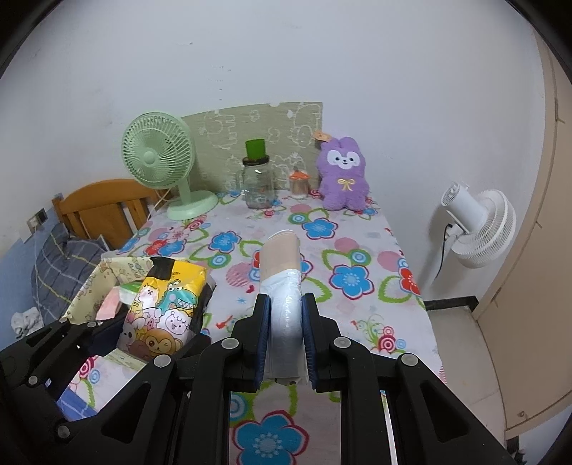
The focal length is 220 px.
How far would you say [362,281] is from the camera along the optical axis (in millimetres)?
370

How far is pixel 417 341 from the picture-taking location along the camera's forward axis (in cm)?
26.2

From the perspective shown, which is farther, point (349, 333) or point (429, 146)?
point (429, 146)

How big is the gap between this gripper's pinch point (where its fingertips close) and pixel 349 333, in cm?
20.9

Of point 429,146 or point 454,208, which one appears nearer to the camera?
point 454,208

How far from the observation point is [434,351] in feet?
0.79

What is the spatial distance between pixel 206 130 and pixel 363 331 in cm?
69.8

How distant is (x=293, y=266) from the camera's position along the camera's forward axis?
0.13m

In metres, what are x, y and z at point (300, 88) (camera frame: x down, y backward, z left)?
(-0.452, -0.521, -0.047)

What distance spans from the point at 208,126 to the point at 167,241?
0.39 m

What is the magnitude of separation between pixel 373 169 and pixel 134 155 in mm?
701

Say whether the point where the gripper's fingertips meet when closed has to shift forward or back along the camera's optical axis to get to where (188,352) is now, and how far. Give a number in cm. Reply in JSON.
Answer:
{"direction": "back", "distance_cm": 2.7}

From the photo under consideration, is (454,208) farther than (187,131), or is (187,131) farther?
(454,208)

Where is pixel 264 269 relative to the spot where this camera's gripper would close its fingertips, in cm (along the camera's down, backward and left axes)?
(-2.1, -1.1, 1.4)

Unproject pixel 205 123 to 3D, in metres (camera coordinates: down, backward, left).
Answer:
(-0.390, -0.598, 0.255)

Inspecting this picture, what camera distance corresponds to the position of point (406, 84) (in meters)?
0.46

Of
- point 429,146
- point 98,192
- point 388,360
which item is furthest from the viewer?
point 98,192

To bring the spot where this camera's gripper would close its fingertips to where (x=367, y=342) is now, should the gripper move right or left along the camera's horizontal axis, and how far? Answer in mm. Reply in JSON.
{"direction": "right", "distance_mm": 117}

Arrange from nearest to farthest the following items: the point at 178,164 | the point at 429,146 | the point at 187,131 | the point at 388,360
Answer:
the point at 388,360
the point at 187,131
the point at 178,164
the point at 429,146

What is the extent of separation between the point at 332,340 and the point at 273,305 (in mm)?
48

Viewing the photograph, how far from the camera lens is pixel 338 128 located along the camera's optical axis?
0.58m

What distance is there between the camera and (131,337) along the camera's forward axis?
4.17 inches

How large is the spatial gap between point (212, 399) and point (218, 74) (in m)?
0.74

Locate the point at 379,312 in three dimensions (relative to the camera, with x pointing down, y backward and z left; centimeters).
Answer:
(10.7, -31.5, -15.0)

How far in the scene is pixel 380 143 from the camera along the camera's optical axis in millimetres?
591

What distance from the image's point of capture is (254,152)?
1.723ft

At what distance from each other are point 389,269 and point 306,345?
0.36 metres
